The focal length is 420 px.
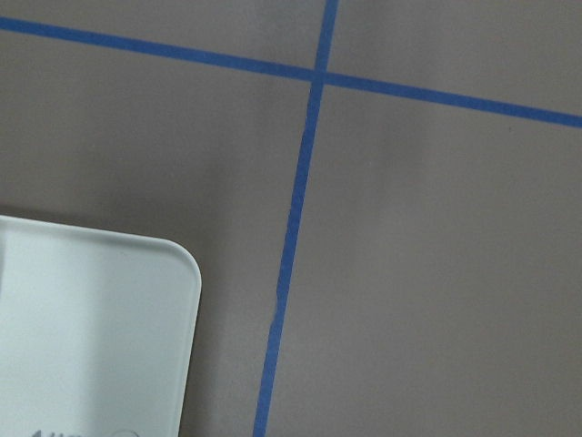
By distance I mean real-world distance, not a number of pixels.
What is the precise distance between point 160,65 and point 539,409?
425mm

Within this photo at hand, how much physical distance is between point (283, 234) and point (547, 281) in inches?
8.93

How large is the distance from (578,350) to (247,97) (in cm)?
35.1

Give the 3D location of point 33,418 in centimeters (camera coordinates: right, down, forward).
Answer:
(-20.5, 16.0, 33.2)

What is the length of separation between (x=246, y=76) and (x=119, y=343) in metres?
0.24

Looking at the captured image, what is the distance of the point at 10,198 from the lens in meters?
0.33

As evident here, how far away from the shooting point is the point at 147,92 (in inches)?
13.11

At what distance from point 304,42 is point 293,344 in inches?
9.66

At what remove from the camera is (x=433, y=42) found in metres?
0.34

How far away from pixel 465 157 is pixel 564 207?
95 millimetres

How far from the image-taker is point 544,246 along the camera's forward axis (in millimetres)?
352

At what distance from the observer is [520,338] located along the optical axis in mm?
353

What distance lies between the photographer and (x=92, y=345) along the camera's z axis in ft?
1.09

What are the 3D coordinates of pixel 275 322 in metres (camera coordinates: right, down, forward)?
(-0.012, 0.086, 0.343)

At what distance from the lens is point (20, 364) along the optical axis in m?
0.33

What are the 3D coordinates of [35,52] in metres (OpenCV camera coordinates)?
(-0.201, -0.129, 0.328)

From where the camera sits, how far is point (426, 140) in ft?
1.13

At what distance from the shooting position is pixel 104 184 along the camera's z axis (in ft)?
1.09
